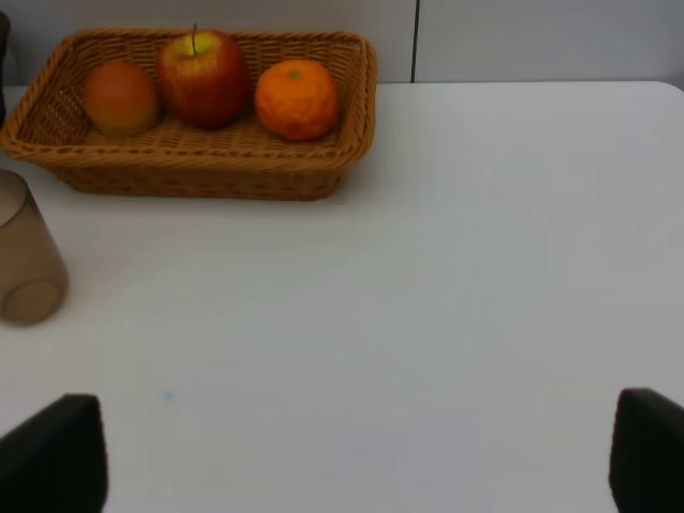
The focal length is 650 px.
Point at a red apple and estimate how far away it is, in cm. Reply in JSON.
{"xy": [203, 74], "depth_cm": 56.8}
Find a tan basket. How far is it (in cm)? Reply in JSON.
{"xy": [236, 160], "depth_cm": 50.1}
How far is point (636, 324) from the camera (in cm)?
48.0
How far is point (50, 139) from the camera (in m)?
0.567
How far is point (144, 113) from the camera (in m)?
0.600
